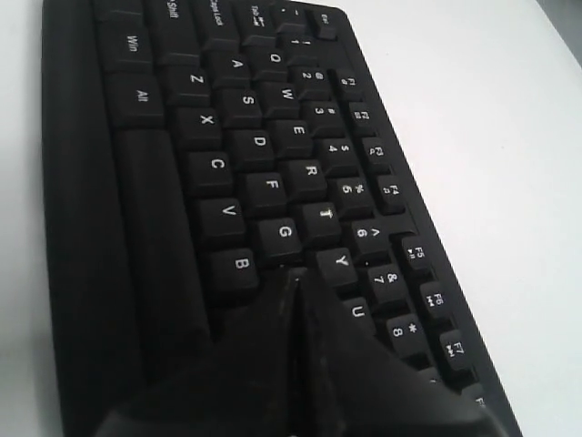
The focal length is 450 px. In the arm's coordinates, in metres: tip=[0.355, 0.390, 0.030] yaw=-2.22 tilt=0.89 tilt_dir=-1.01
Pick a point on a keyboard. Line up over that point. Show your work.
Keyboard: at (221, 147)
Spot straight below the gripper: (262, 339)
Error right in the picture: about -0.018 m
Error up in the picture: about 0.068 m
Picture right, in the arm's axes = (cos(yaw), sin(yaw)) = (cos(-2.22), sin(-2.22)) = (-0.605, -0.797)
Picture up, in the arm's axes = (-sin(yaw), cos(yaw)) = (0.797, -0.605)
Move = error right * picture right + error up * picture up = -0.018 * (-0.605, -0.797) + 0.068 * (0.797, -0.605) = (0.065, -0.027) m
Target = tip + move = (0.355, 0.390) + (0.065, -0.027) = (0.420, 0.363) m
Distance to move = sqrt(0.065^2 + (-0.027)^2) = 0.070 m
Lined up before moving (within 0.02 m)? 0.070 >= 0.02, so no
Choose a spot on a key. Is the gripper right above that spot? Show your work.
Key: at (134, 97)
Spot straight below the gripper: (262, 339)
Error right in the picture: about -0.051 m
Error up in the picture: about 0.078 m
Picture right, in the arm's axes = (cos(yaw), sin(yaw)) = (cos(-2.22), sin(-2.22)) = (-0.605, -0.797)
Picture up, in the arm's axes = (-sin(yaw), cos(yaw)) = (0.797, -0.605)
Move = error right * picture right + error up * picture up = -0.051 * (-0.605, -0.797) + 0.078 * (0.797, -0.605) = (0.093, -0.007) m
Target = tip + move = (0.355, 0.390) + (0.093, -0.007) = (0.448, 0.383) m
Distance to move = sqrt(0.093^2 + (-0.007)^2) = 0.093 m
Lined up (within 0.02 m)? 0.093 >= 0.02, so no
